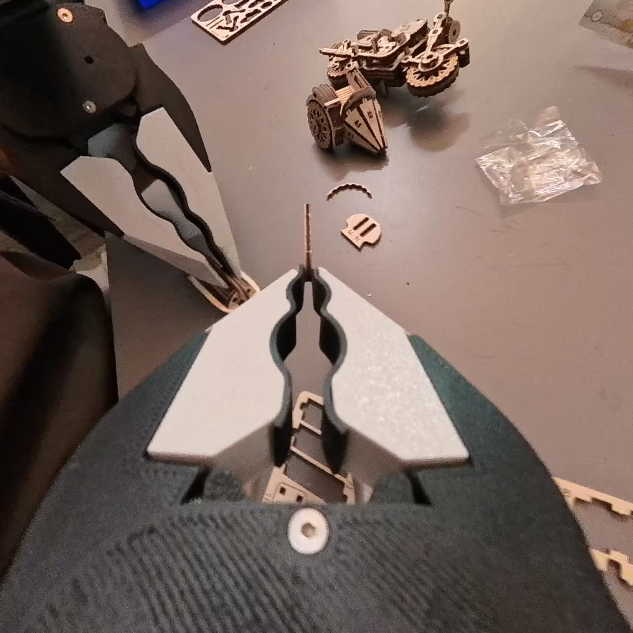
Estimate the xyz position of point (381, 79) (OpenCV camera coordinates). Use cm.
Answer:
(5.0, -18.5, 25.1)

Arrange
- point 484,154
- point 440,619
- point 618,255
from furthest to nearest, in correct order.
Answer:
point 484,154, point 618,255, point 440,619

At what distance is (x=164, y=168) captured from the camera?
18.0cm

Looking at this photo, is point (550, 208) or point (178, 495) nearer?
point (178, 495)

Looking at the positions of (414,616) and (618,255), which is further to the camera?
(618,255)

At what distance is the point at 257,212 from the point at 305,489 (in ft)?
0.629

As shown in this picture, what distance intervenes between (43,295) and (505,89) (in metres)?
0.361

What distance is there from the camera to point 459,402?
77 millimetres

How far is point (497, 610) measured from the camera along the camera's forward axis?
0.045 meters

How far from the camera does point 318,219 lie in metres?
0.241

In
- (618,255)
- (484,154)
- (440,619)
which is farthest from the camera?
(484,154)

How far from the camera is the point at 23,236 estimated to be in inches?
16.01

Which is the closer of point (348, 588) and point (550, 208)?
point (348, 588)

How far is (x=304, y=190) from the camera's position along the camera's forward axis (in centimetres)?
25.4

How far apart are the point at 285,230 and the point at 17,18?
16.9 centimetres

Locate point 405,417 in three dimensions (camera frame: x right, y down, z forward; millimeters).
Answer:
(19, 21, 73)

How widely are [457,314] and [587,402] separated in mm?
71

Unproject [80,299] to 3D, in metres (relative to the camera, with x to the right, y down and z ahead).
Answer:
(-0.178, -0.014, 0.249)

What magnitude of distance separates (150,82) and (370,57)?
0.163 meters

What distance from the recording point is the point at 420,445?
2.67 inches

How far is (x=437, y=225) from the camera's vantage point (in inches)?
8.57

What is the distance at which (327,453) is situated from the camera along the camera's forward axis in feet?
0.282

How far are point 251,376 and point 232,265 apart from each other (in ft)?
0.450
